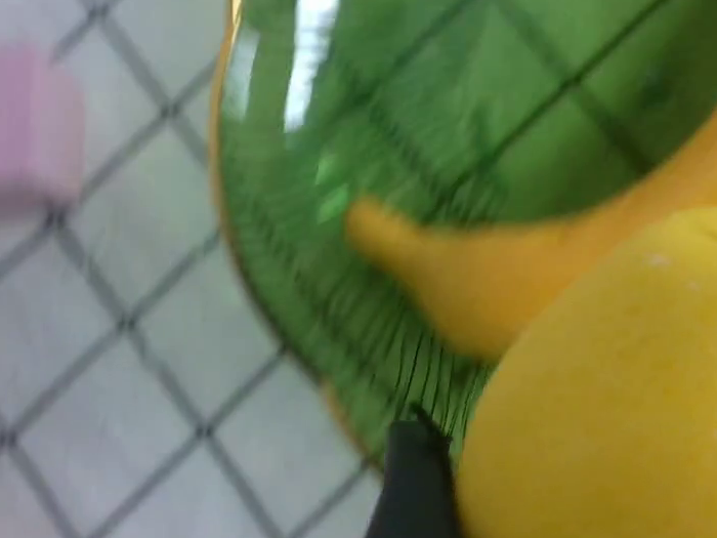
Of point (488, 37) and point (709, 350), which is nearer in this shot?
point (709, 350)

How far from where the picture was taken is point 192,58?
0.968 feet

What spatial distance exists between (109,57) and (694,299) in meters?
0.251

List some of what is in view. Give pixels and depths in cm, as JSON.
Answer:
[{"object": "lemon", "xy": [708, 412], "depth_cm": 8.1}]

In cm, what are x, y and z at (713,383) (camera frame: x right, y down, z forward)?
(3.1, 1.0, 8.2)

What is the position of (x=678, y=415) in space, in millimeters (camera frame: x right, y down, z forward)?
(28, 13, 82)

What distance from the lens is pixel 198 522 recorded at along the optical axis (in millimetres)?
281

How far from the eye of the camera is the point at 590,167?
25.9 centimetres

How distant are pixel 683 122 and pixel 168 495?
0.185m

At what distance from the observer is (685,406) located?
8.2 cm

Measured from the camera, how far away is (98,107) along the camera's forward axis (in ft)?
0.981

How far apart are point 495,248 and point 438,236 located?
0.053 feet

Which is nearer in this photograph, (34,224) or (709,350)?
(709,350)

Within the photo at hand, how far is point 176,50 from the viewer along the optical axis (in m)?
0.296

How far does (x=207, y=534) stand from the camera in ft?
0.918

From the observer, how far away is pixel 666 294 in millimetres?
90

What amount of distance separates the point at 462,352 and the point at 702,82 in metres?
0.101
